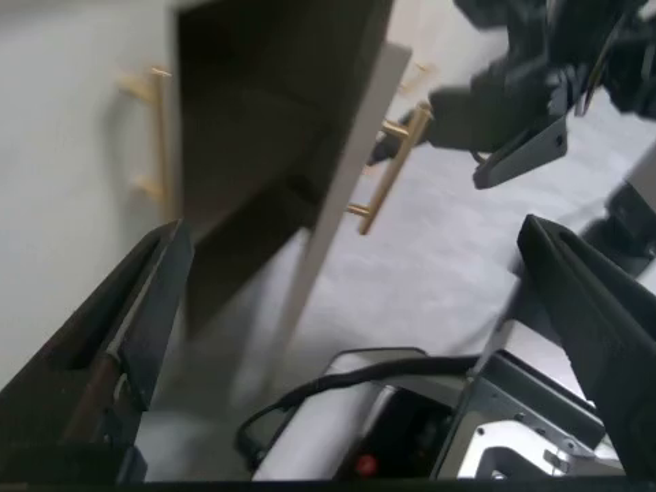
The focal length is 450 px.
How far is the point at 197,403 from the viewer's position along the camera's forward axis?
0.784 metres

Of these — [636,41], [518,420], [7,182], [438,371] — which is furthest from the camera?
[438,371]

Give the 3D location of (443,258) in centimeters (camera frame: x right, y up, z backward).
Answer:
(30.1, -3.3, -115.8)

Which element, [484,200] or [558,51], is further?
[484,200]

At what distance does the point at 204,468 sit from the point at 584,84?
29.70 inches

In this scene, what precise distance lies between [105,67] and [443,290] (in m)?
0.990

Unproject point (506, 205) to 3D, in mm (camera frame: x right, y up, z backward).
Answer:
(551, 125, -1370)

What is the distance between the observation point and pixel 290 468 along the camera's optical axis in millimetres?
578

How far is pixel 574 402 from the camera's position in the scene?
45.4 centimetres

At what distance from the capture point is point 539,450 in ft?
1.497

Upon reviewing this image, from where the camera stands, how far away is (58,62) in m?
0.194

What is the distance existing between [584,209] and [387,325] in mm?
960

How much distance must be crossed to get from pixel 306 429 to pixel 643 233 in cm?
48.9

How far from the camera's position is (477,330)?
3.533 feet

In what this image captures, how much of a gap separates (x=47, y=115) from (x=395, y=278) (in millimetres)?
924

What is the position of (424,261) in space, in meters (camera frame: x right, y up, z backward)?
(0.244, -0.039, -1.128)

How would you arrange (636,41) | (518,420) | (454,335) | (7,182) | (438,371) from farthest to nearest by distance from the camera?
(454,335), (438,371), (518,420), (636,41), (7,182)

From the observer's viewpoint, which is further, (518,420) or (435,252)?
(435,252)

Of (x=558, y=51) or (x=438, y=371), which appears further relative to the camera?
(x=438, y=371)

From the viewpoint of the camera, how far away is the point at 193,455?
0.738 meters

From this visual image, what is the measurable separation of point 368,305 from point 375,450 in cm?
41.0

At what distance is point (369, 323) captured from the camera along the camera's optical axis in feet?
3.230

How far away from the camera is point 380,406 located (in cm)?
66.6
